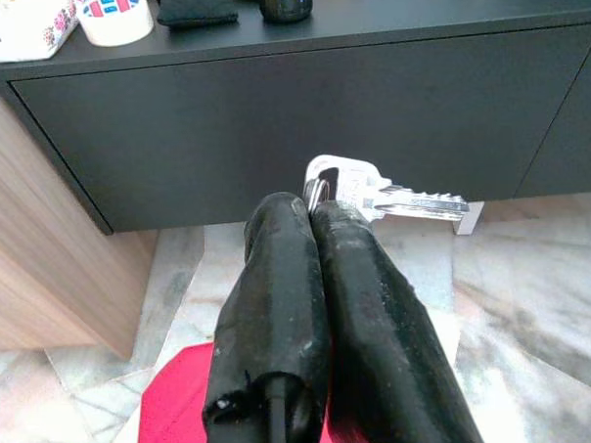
(1) How far apart are the surface at <488, 61> and the keys near <375, 192> in real space, point to point in cm?
Solution: about 52.4cm
(2) Tell me if the surface at <525, 434> is nearer to the camera than 100cm. (yes/no)
Solution: yes
(3) Can you estimate how far the surface at <432, 333> is from the surface at <146, 434> in cm?
Solution: about 34.0cm
(4) Is the surface at <432, 333> more remote from the camera than the keys near <375, 192>? (yes/no)
Solution: no
(5) Which has the larger distance to the camera, the surface at <517, 54> or the surface at <146, 434>?
Solution: the surface at <517, 54>
(6) camera to the surface at <463, 74> distance pls
(Unit: cm)
Solution: about 54.2cm
(7) Would you say the surface at <488, 61> or the surface at <467, 287> is farther from the camera?
Solution: the surface at <467, 287>
